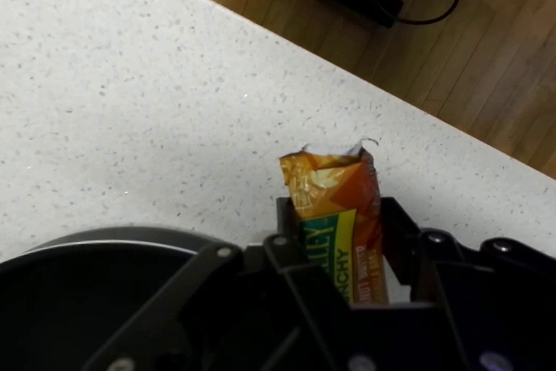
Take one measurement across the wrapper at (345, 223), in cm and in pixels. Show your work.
True size ≈ 3.3 cm
Edge pixels: (305, 234), (380, 215)
Apparent size = √((380 − 305)² + (234 − 215)²) = 77 px
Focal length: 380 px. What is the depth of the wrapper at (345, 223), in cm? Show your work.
Depth = focal length × true size / apparent size = 380 × 3.3 / 77 = 16.3 cm
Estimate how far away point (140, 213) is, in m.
0.26
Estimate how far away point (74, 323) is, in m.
0.27
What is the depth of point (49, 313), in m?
0.26
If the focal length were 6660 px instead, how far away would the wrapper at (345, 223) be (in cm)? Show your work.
Depth = focal length × true size / apparent size = 6660 × 3.3 / 77 = 285.4 cm
